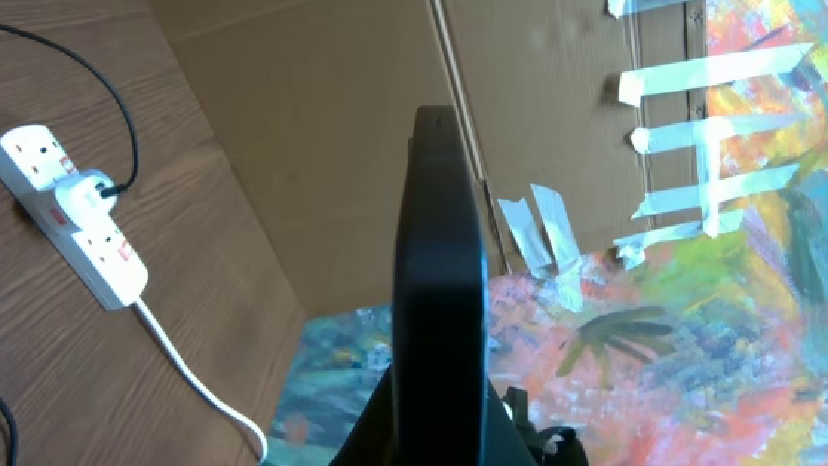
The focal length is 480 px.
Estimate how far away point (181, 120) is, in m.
0.786
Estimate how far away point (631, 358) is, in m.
1.174
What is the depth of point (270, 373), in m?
0.857
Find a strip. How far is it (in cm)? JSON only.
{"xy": [718, 69], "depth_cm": 85.5}
